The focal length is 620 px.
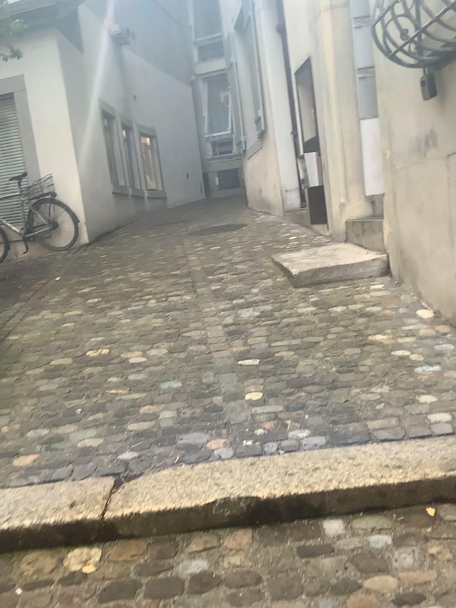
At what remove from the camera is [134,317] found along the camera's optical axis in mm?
3983

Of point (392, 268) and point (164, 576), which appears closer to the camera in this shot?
point (164, 576)

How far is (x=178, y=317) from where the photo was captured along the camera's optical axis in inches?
153

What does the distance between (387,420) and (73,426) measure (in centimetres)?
131

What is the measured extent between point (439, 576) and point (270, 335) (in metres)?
1.87

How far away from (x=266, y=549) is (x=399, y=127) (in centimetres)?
267

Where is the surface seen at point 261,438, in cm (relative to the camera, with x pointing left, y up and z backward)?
(-13, -52, -239)

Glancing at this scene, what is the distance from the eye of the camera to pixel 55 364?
132 inches

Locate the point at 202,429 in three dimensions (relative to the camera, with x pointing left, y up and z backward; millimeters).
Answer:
(104, -509, -2512)

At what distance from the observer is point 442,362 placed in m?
2.84

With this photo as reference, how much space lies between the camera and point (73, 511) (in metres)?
2.05

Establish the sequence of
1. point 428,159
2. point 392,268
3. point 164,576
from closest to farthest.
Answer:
point 164,576 → point 428,159 → point 392,268

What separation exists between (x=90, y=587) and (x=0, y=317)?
290cm

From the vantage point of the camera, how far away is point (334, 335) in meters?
3.32

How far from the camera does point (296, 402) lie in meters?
2.65

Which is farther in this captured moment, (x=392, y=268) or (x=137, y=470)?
(x=392, y=268)

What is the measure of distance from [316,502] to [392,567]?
1.08 ft

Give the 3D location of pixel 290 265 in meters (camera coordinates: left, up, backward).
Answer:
(-0.46, 0.28, -4.54)

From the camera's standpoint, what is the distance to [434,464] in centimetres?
210

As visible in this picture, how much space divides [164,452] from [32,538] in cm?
56

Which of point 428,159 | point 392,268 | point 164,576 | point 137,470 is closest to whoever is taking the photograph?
point 164,576

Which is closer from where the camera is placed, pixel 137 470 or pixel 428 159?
pixel 137 470

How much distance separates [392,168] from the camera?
3867mm
